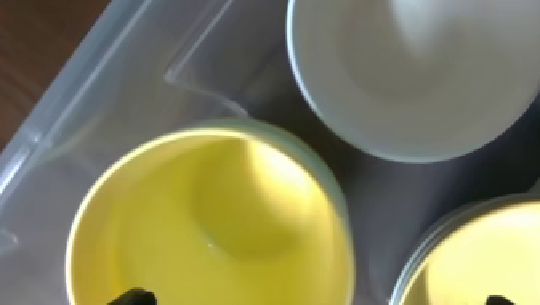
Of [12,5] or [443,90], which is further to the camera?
[12,5]

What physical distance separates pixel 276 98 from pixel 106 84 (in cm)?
8.7

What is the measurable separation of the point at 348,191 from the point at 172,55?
111mm

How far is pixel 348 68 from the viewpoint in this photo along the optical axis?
0.504ft

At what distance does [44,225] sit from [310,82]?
19.6 centimetres

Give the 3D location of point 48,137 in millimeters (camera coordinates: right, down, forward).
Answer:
(-113, -8, 277)

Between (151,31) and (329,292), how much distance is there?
16.3 cm

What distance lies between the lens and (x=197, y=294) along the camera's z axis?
0.196 meters

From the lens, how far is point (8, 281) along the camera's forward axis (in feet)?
0.950

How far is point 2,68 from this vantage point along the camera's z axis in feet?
0.906

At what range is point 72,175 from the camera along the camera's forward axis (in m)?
0.278

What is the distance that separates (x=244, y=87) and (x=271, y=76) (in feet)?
0.048

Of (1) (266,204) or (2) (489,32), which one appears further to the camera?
(1) (266,204)

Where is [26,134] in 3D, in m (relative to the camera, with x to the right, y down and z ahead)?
(-0.125, -0.010, 0.278)

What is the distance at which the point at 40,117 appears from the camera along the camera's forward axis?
0.276 meters

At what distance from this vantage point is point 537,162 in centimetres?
24.6

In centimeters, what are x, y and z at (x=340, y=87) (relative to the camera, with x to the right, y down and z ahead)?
(2.1, -1.9, 15.2)

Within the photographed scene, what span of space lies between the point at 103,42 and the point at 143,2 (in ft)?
0.094

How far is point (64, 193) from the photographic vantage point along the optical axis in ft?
0.917

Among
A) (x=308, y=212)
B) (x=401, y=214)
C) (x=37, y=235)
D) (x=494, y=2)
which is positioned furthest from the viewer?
(x=37, y=235)

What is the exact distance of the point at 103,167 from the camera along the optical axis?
276 mm

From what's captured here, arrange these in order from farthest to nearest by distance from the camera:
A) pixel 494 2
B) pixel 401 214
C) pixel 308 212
pixel 401 214
pixel 308 212
pixel 494 2

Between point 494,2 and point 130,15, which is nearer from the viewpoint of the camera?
point 494,2
